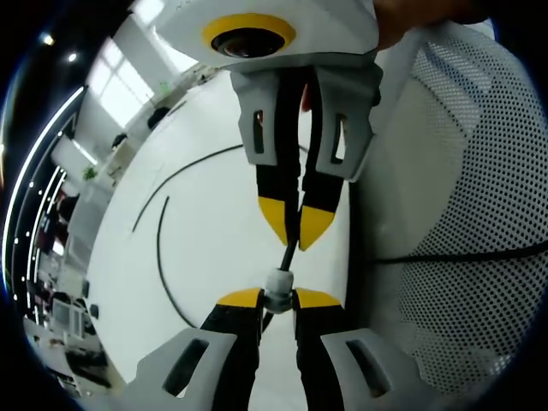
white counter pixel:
<214, 256>
